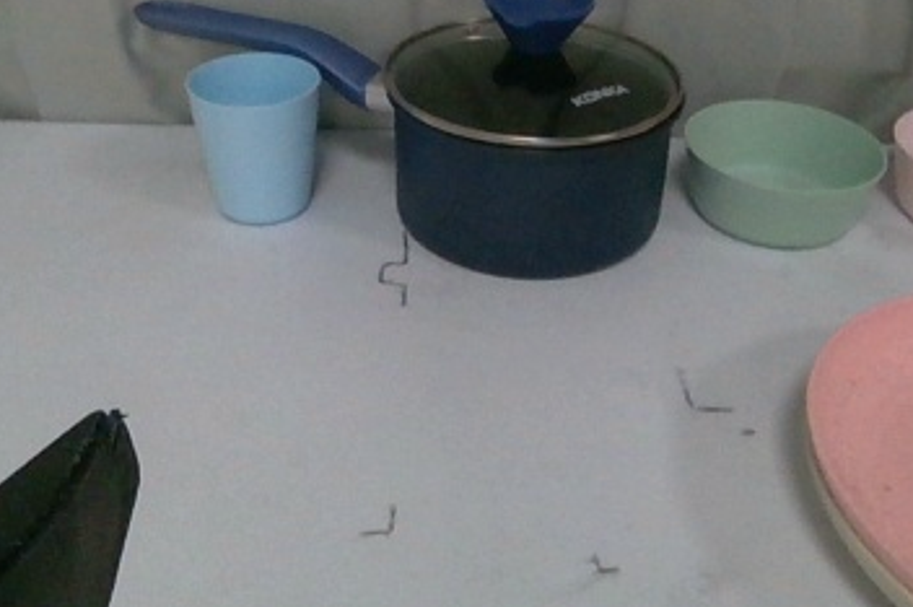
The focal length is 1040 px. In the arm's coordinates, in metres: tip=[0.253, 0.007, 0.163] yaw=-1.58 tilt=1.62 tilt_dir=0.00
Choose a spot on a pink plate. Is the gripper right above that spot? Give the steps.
Pink plate: at (911, 382)
Where the gripper would land: below the picture
Gap right in the picture ~ 0.218 m
Gap up in the picture ~ 0.307 m
Picture right, in the arm's axes = (cos(yaw), sin(yaw)) = (cos(-1.58), sin(-1.58)) = (-0.009, -1.000)
Picture up, in the arm's axes = (-sin(yaw), cos(yaw)) = (1.000, -0.009)
Move = gap right * picture right + gap up * picture up = 0.218 * (-0.009, -1.000) + 0.307 * (1.000, -0.009) = (0.305, -0.221) m
Target = tip + move = (0.253, 0.007) + (0.305, -0.221) = (0.558, -0.214) m
Distance to move = sqrt(0.305**2 + (-0.221)**2) = 0.377 m
Lined up (within 0.02 m)? 0.377 >= 0.02, so no
